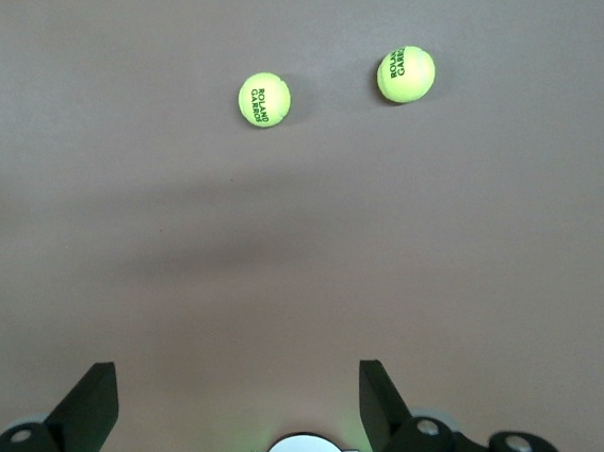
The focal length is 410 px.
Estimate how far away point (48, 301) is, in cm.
68.5
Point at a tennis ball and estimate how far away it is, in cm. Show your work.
Location: (406, 72)
Edges: (377, 74), (434, 74)
Apparent size = 434 − 377 = 57 px
True size ≈ 6.6 cm
Distance from the camera = focal length × true size ÷ apparent size = 410 × 6.6 ÷ 57 = 47.5 cm
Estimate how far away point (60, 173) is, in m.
0.625
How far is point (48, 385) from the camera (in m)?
0.730
